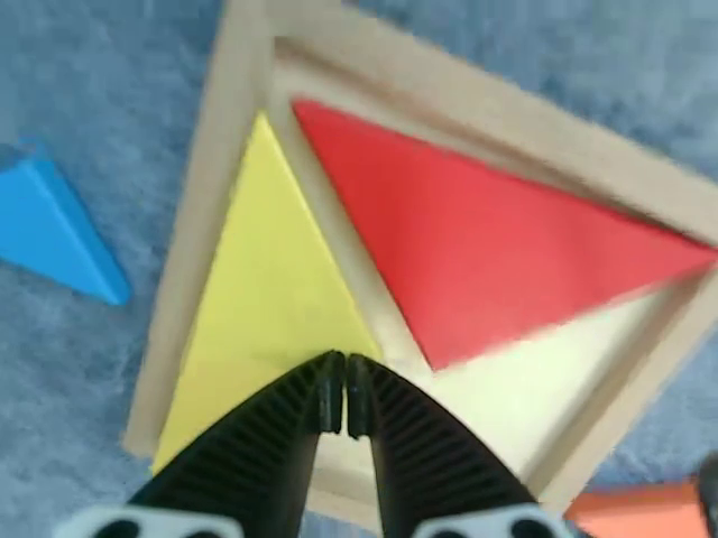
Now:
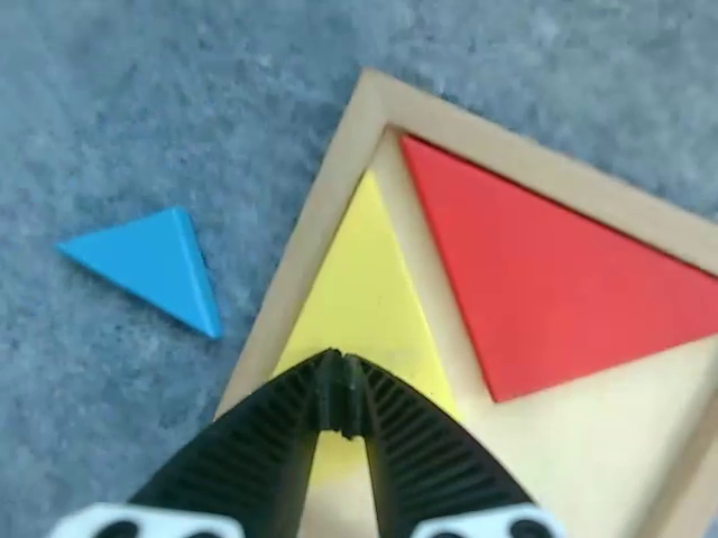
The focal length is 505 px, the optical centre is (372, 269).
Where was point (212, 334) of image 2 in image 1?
[115, 300]
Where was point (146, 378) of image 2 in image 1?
[58, 340]
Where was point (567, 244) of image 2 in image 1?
[505, 192]
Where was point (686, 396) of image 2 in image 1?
[622, 331]
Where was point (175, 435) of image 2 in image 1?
[104, 390]
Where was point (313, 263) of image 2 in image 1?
[213, 223]
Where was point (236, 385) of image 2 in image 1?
[152, 349]
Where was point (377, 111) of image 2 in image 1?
[264, 26]
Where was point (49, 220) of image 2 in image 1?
out of view
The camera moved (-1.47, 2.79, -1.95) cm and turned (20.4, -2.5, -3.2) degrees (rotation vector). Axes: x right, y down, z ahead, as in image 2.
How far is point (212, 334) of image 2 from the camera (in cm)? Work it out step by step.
In image 1: (115, 300)
Lens distortion: small
Corrected for the turn = (115, 300) rotated by (-20.4, 2.5, 3.2) degrees = (115, 474)
Disparity in y = 474 − 334 = 140 px
Pixels from centre = 474 − 269 = 205 px
Depth = (focal length × move down − pixels from centre × move ahead) / disparity = (505 × 2.79 − 205 × (-1.95)) / 140 = (1408.95 − (-399.75)) / 140 = 1808.7 / 140 = 12.9 cm
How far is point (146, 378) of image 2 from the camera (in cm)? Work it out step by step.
In image 1: (58, 340)
Lens distortion: small
Corrected for the turn = (58, 340) rotated by (-20.4, 2.5, 3.2) degrees = (45, 517)
Disparity in y = 517 − 378 = 139 px
Pixels from centre = 517 − 269 = 248 px
Depth = (focal length × move down − pixels from centre × move ahead) / disparity = (505 × 2.79 − 248 × (-1.95)) / 139 = (1408.95 − (-483.6)) / 139 = 1892.55 / 139 = 13.6 cm
